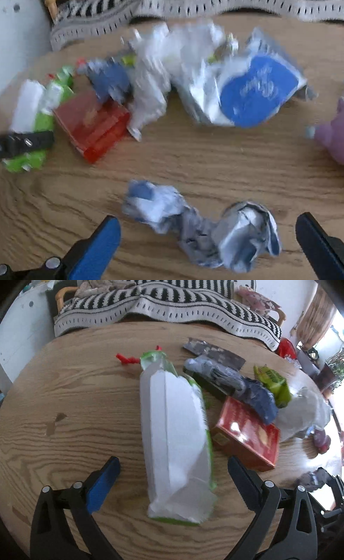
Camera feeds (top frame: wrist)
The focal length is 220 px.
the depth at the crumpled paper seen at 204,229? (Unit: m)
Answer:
0.099 m
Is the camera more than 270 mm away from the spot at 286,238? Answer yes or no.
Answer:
No
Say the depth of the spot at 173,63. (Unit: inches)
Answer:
5.3 in
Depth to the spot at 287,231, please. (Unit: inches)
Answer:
4.4 in
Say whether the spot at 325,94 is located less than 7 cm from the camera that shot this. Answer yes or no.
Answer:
No
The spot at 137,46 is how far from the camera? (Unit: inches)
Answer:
5.9 in
